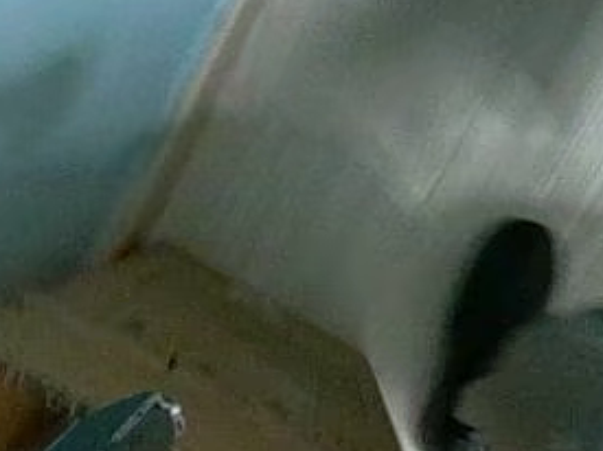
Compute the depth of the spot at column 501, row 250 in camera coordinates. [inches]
Depth: 25.3 inches.
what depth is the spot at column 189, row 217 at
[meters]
I'd say 0.651 meters.
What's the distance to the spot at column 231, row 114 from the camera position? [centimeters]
It's roughly 64.8 centimeters from the lens.
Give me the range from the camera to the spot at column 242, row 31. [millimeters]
Roughly 637 millimeters.
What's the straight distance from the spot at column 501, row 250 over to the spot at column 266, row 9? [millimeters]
It's about 236 millimeters.
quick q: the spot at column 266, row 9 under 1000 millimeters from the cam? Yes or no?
yes
